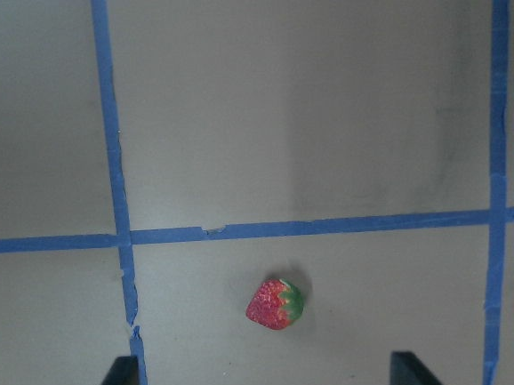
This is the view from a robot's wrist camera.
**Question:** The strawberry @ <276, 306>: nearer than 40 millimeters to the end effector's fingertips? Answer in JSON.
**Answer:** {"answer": false}

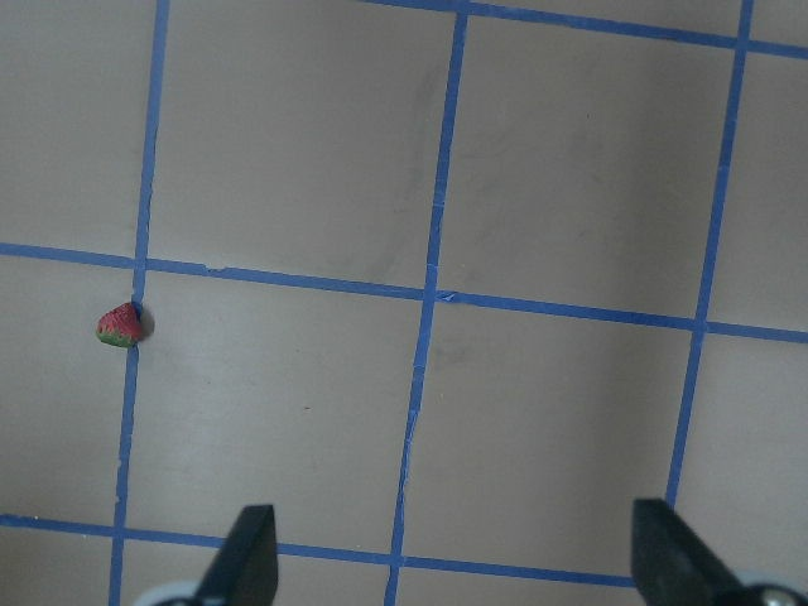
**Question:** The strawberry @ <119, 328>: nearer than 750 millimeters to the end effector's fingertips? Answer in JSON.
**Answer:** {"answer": true}

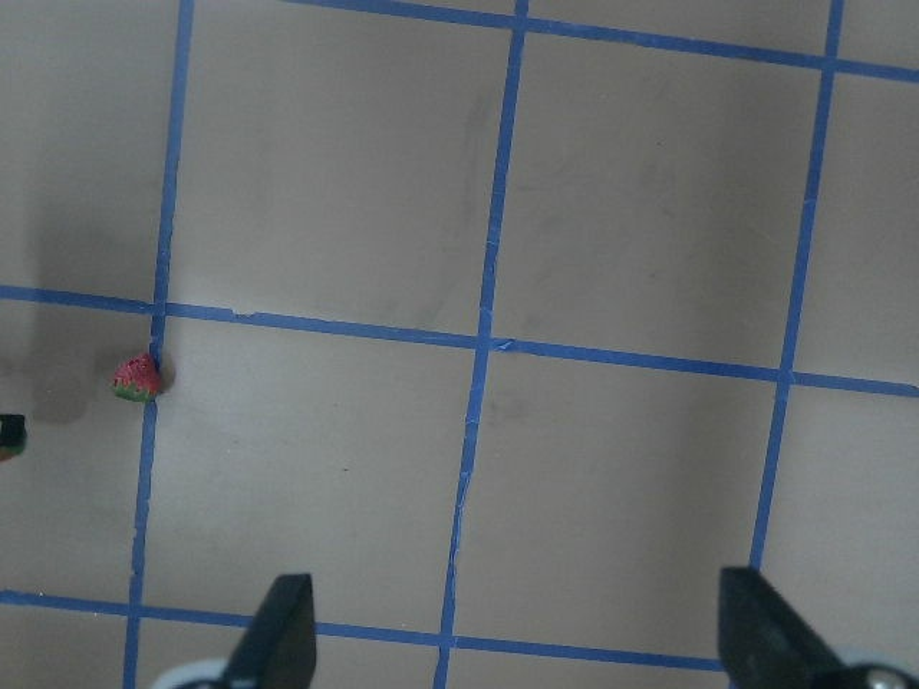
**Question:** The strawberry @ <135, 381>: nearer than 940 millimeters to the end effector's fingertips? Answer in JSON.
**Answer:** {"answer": true}

